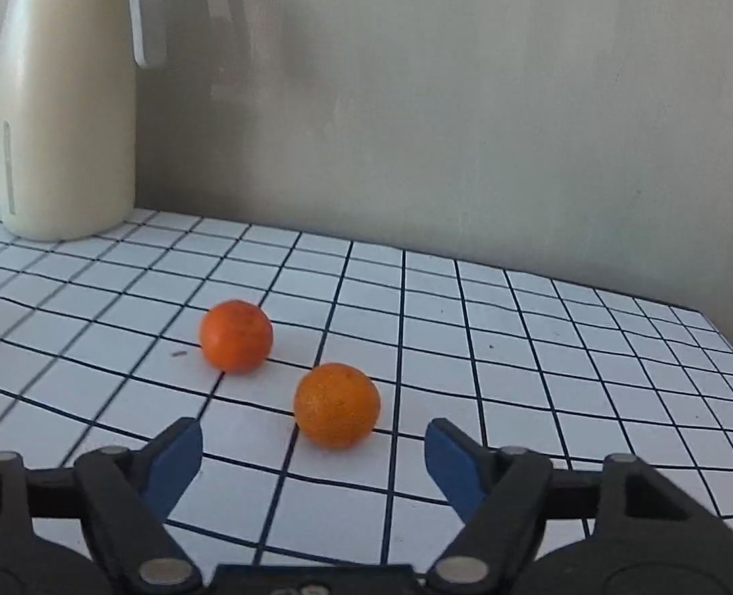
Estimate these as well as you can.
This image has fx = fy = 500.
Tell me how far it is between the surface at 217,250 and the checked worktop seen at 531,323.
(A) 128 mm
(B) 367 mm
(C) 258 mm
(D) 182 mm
C
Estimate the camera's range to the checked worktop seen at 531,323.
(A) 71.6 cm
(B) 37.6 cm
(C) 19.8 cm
B
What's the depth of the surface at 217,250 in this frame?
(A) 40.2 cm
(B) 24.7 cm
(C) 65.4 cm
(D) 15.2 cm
A
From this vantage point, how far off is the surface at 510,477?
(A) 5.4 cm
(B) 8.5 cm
B
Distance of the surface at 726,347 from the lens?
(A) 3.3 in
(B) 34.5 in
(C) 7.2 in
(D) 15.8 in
D
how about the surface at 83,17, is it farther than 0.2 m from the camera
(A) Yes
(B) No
A
